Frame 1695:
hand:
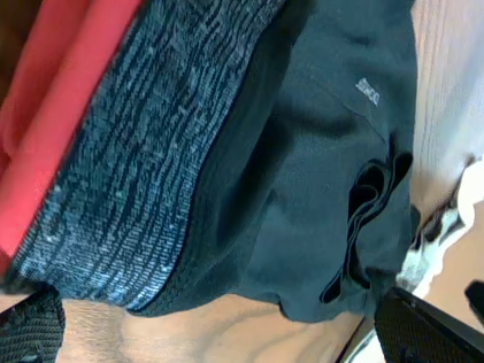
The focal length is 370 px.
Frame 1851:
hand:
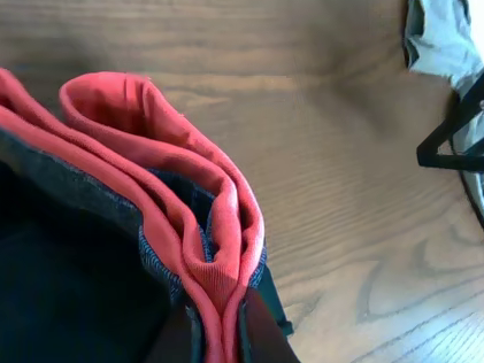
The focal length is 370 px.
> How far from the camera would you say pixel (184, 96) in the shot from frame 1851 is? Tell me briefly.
About 29.4 cm.
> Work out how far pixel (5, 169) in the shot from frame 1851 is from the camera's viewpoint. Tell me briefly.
Close to 20.9 cm.
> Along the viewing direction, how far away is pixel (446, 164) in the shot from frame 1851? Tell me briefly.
Estimated at 25.2 cm.
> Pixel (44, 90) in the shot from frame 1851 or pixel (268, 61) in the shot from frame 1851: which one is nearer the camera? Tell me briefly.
The closer one is pixel (44, 90) in the shot from frame 1851.
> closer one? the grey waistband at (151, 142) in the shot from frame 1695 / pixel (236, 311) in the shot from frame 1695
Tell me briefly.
The grey waistband at (151, 142) in the shot from frame 1695, by the look of it.
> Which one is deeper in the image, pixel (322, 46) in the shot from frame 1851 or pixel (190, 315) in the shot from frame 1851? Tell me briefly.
Pixel (322, 46) in the shot from frame 1851 is the farther one.
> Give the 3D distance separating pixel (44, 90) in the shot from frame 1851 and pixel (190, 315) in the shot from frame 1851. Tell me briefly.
They're about 22.1 cm apart.
